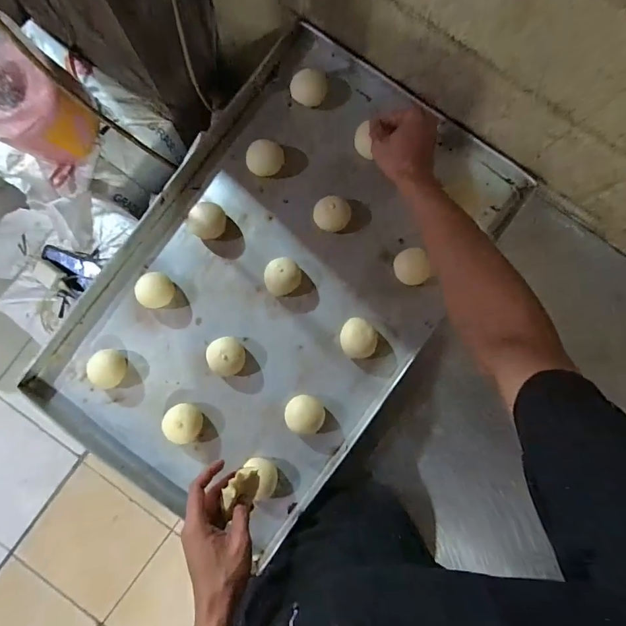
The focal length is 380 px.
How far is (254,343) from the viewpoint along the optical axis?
584mm

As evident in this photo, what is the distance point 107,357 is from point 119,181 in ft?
1.495

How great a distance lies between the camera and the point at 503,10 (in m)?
0.425

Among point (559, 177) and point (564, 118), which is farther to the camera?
point (559, 177)

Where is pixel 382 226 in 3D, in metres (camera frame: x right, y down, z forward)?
(0.105, -0.133, 0.596)

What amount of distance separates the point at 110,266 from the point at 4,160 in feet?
1.629

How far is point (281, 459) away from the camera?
1.879 ft

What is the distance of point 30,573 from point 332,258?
1634 mm

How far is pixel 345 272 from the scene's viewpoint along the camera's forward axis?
63.0cm

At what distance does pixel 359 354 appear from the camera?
56.8 cm

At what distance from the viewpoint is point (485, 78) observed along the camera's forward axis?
50.9 centimetres

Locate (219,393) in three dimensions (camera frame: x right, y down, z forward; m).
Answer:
(-0.141, 0.121, 0.565)

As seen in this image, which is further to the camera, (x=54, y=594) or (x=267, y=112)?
(x=54, y=594)

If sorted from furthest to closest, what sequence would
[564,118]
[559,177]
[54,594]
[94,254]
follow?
[54,594] > [94,254] > [559,177] > [564,118]

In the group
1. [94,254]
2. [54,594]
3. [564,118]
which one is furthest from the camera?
[54,594]

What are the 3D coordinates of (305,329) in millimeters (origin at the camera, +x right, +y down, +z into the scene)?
(-13, 26, 587)

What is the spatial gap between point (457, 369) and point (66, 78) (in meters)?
0.886

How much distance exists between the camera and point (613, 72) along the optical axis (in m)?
0.417

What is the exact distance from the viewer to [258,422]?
57.1cm

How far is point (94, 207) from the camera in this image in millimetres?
737

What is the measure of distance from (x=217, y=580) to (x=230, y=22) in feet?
2.776

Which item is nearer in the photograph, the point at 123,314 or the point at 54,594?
the point at 123,314

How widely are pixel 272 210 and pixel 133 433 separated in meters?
0.404
